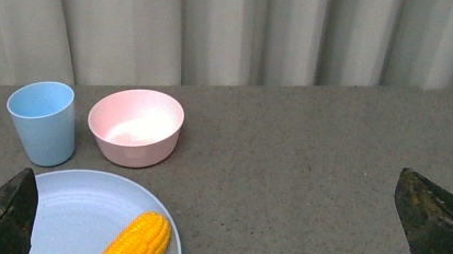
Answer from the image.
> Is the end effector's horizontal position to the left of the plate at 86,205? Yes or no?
no
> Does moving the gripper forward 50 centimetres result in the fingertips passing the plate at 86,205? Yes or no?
yes
